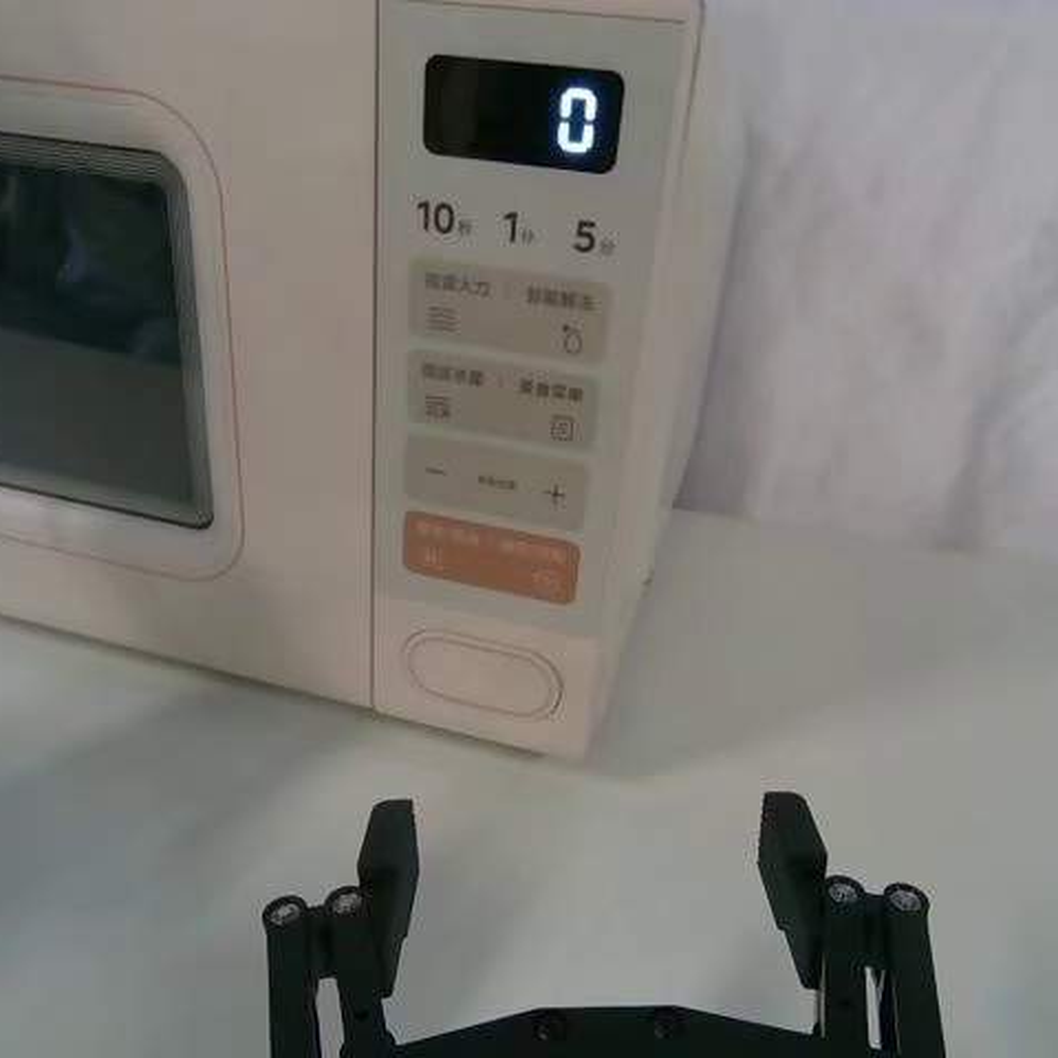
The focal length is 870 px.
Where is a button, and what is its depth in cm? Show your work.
Location: (486, 673)
Endpoints: (406, 660), (560, 689)
Apparent size = √((560 − 406)² + (689 − 660)²) = 157 px
Actual size ≈ 5.5 cm
Depth = focal length × actual size / apparent size = 870 × 5.5 / 157 = 30.5 cm
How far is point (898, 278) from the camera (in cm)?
53.3
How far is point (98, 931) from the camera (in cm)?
24.5
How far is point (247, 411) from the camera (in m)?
0.280
